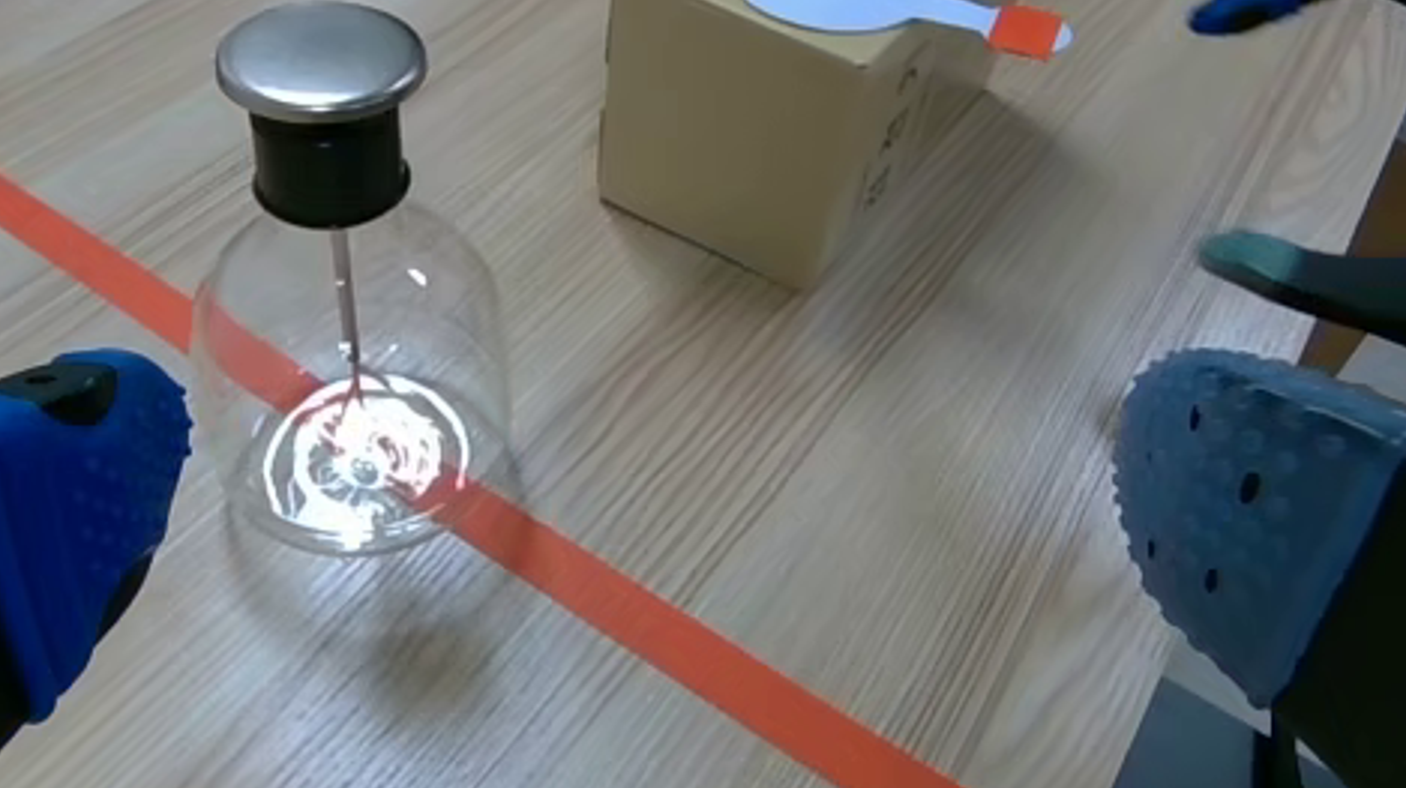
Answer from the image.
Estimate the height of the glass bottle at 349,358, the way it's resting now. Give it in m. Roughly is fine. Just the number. 0.15
